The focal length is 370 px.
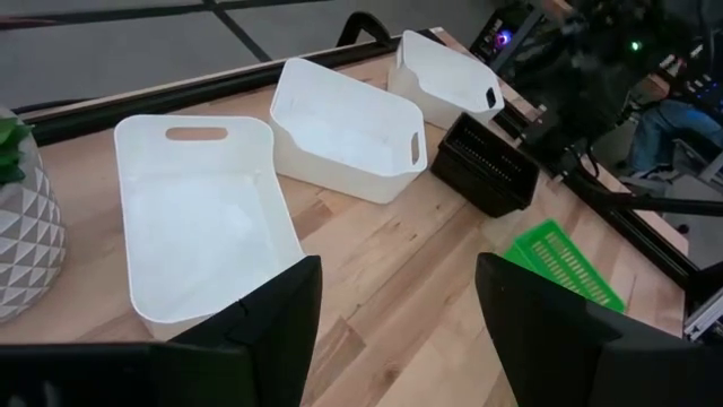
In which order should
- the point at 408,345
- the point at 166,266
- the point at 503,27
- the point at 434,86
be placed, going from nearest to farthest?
1. the point at 166,266
2. the point at 408,345
3. the point at 434,86
4. the point at 503,27

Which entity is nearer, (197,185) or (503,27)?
(197,185)

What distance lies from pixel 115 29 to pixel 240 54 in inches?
18.78

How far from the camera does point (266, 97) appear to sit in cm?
52.4

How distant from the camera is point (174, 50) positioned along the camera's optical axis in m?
1.510

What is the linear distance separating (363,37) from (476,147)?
13.51 inches

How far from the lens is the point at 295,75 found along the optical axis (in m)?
0.477

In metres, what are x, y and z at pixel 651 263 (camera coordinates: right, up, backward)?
(0.572, -0.113, -0.722)

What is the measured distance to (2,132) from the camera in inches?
8.32

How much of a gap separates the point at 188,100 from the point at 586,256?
67.6 cm

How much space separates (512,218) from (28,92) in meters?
1.466

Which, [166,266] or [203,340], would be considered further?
[166,266]

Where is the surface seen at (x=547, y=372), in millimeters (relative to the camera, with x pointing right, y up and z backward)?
(35, -32, -71)

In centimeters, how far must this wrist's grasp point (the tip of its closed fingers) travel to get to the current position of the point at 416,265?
36.2

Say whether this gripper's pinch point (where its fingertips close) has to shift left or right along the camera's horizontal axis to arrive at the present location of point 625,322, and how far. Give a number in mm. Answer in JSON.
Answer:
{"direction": "right", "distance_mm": 35}

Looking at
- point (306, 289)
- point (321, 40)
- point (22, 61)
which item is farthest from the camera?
point (321, 40)

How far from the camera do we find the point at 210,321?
6.6 cm

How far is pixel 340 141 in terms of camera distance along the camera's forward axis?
534mm

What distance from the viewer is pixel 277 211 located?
0.376m

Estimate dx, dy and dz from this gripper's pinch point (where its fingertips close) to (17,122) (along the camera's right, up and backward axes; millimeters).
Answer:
(-225, 71, -115)

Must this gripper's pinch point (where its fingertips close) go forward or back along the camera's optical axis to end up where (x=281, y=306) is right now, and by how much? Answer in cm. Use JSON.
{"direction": "back", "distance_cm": 3.7}

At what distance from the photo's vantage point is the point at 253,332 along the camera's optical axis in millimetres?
62

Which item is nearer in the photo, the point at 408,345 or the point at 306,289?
the point at 306,289

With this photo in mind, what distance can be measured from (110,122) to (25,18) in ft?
4.648

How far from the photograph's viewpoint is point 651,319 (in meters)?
0.614

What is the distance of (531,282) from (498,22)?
301.2 centimetres

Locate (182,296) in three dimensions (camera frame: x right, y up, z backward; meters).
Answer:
(-0.165, -0.081, -0.328)
